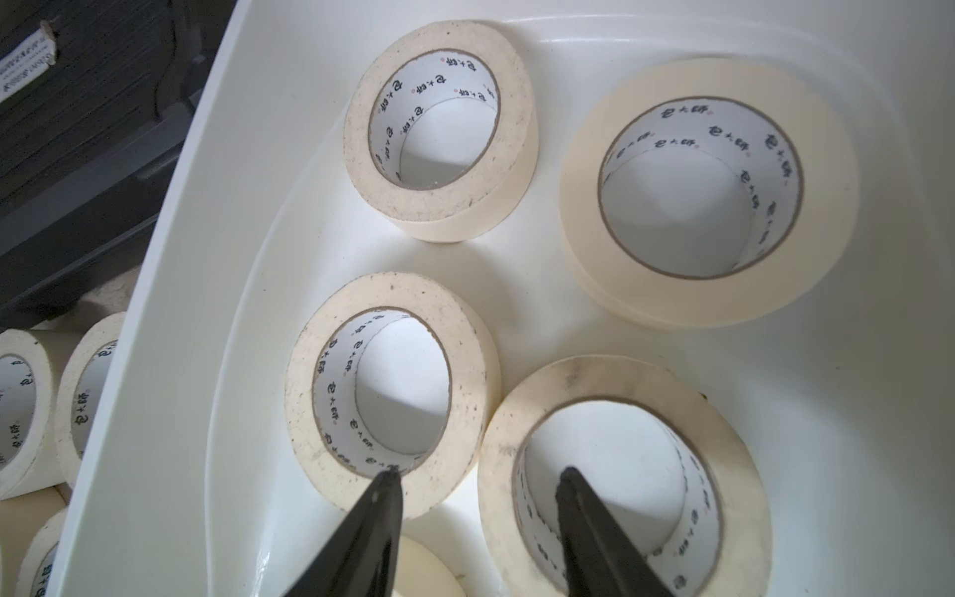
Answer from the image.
Splitting the photo down the middle, which half would be safe to throw away if the part of the smooth white plastic tub at pixel (200,513) is needed, right or left?
(A) right (B) left
A
If you cropped rows off the top of the photo one at a time, which of the removed art tape roll at pixel (343,456) or the cream masking-tape roll at pixel (455,60) would disappear first?
(A) the cream masking-tape roll (B) the removed art tape roll
A
If a grasp were aimed at the exact centre of this view, on which side of the gripper would the smooth white plastic tub at pixel (200,513) be, left or right?
(A) right (B) left
B
